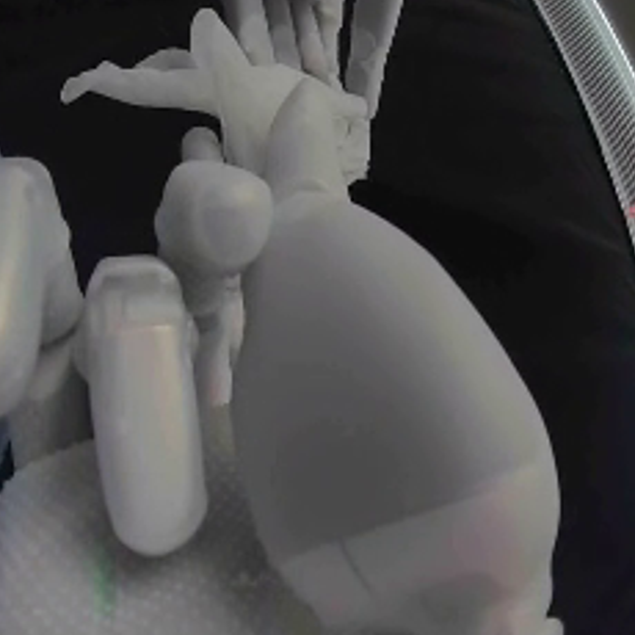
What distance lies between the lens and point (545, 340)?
82.1cm

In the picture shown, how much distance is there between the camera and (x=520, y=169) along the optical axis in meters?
0.904

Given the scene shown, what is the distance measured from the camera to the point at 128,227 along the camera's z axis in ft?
1.863

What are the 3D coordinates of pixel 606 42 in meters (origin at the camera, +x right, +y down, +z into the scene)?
(1.070, -0.727, 0.944)

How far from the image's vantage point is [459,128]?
855mm

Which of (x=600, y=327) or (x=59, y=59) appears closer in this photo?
(x=59, y=59)

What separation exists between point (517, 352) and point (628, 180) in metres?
0.812

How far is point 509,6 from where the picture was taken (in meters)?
1.077

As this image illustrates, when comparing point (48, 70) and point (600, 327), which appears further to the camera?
point (600, 327)

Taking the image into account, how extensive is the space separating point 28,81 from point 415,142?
856 millimetres

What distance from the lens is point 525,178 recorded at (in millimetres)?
905

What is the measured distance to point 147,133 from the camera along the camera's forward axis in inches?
23.65

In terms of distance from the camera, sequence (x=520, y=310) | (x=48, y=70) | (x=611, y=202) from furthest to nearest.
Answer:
(x=611, y=202)
(x=520, y=310)
(x=48, y=70)

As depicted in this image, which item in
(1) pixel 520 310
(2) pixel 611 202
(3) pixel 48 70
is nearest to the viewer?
(3) pixel 48 70

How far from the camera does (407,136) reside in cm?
79.4

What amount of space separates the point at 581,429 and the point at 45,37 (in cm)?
145.8

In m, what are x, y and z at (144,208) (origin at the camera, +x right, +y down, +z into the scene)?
(-0.297, -0.142, 0.581)

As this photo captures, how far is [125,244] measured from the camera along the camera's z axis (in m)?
0.561

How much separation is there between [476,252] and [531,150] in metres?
0.401

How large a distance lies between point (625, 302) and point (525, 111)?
1.935ft

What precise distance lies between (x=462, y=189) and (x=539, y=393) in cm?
42.2

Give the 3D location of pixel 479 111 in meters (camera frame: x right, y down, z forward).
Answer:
(0.453, -0.434, 0.893)

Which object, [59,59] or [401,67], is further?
[401,67]
